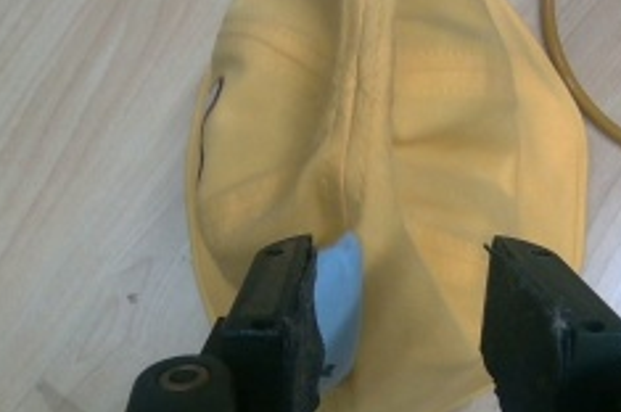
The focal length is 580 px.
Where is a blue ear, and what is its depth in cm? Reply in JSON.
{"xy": [339, 286], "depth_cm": 12.2}
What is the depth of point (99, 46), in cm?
28.5
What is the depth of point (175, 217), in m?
0.276
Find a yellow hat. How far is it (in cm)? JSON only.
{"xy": [455, 133], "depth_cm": 18.9}
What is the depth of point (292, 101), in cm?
17.0
